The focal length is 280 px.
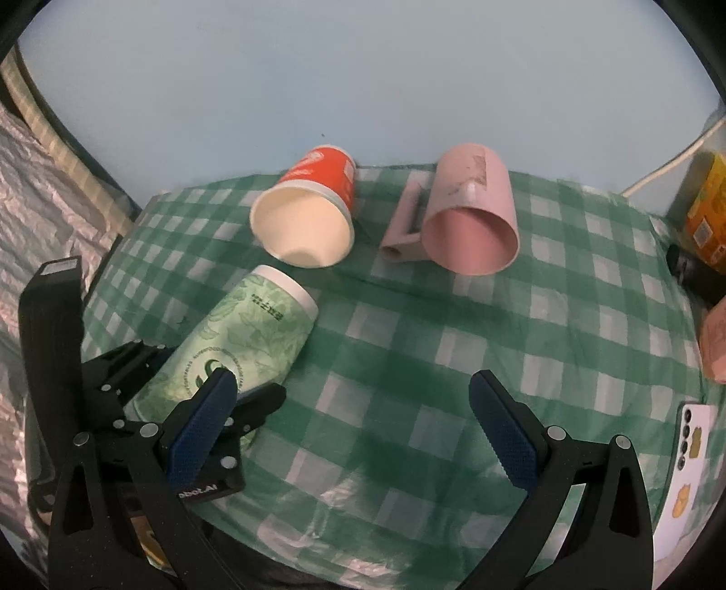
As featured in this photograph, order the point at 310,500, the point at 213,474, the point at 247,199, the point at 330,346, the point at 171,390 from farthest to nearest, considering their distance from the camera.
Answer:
the point at 247,199 > the point at 330,346 > the point at 310,500 > the point at 171,390 > the point at 213,474

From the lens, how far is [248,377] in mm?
149

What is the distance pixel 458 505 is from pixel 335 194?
232mm

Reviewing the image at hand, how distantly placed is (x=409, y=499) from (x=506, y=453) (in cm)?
10.5

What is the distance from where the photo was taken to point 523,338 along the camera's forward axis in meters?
0.18

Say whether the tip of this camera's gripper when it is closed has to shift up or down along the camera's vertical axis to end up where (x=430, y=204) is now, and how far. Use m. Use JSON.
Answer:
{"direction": "up", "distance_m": 0.102}

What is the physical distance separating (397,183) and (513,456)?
280 millimetres

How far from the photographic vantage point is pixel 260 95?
24.8 centimetres

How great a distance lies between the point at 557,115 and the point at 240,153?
0.39 metres

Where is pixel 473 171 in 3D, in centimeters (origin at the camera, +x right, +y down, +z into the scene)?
(8.6, -8.9, 17.4)

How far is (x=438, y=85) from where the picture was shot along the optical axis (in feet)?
0.66

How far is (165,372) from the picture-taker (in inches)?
5.28

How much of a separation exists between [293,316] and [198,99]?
32.2 centimetres

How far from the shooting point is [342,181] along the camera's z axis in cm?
22.1

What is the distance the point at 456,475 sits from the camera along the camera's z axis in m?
0.14

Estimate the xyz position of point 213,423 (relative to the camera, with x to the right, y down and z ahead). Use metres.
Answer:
(-0.050, 0.046, 0.084)

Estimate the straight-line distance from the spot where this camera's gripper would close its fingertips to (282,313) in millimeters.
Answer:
64

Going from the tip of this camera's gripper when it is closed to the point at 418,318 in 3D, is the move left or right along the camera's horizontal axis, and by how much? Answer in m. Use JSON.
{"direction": "right", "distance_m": 0.048}

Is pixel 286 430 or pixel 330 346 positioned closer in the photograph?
pixel 286 430

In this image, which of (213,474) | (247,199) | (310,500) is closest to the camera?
(213,474)

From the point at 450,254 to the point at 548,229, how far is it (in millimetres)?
113

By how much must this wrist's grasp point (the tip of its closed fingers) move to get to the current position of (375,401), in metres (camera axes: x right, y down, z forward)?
(0.014, 0.036, 0.052)

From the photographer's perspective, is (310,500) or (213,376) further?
(310,500)

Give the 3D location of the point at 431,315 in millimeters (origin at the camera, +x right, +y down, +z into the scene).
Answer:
(59, 15, 204)

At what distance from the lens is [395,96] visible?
0.23 metres

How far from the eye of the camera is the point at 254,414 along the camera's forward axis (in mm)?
139

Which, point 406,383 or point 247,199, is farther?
point 247,199
